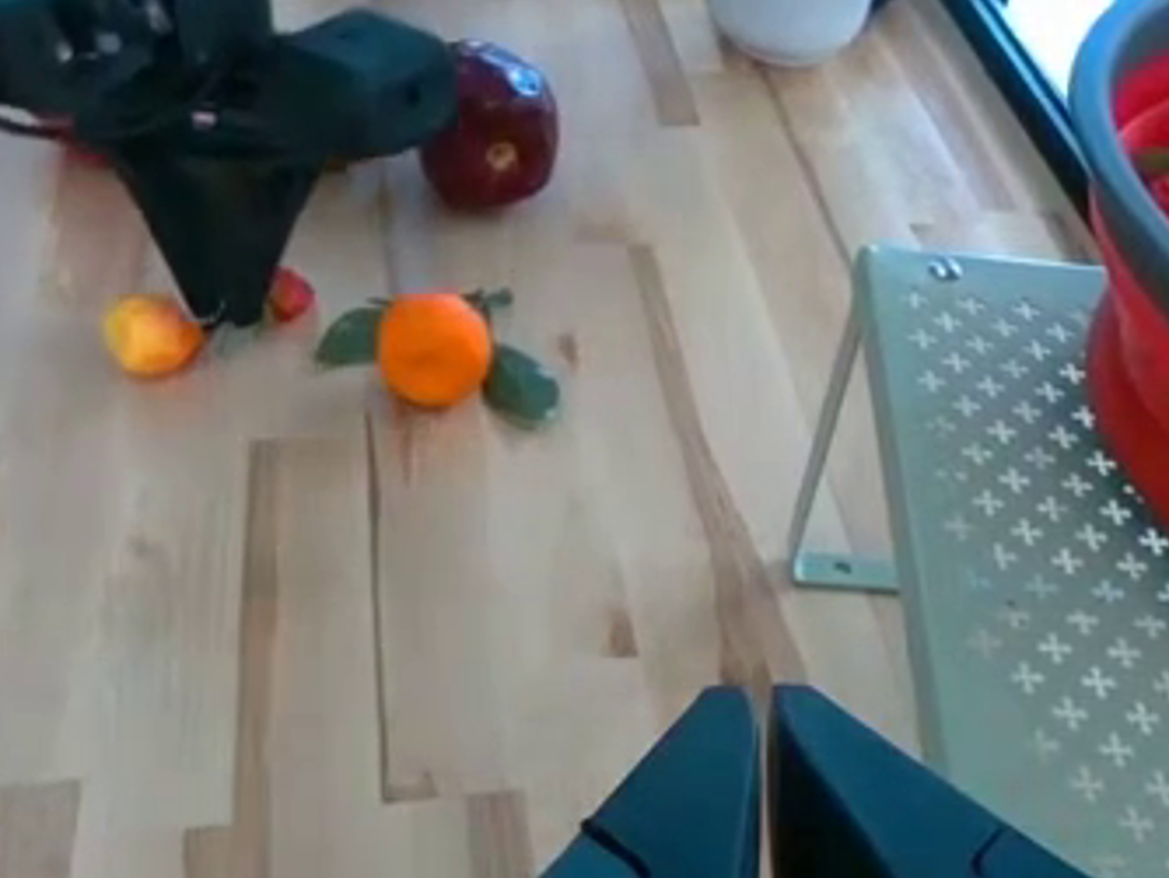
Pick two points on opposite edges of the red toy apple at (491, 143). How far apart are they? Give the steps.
Physical size ≈ 6.5 cm
Endpoints: (472, 206), (517, 59)
Size in the image = sqrt((517 - 472)^2 + (206 - 59)^2) = 154 px
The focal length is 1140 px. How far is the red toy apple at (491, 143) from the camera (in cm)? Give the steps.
Depth = focal length * physical size / size in the image = 1140 * 6.5 / 154 = 48.1 cm
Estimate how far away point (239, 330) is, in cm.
46.2
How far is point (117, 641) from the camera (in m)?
0.369
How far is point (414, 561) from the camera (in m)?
0.402
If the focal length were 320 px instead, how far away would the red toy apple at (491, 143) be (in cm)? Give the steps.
Depth = focal length * physical size / size in the image = 320 * 6.5 / 154 = 13.5 cm
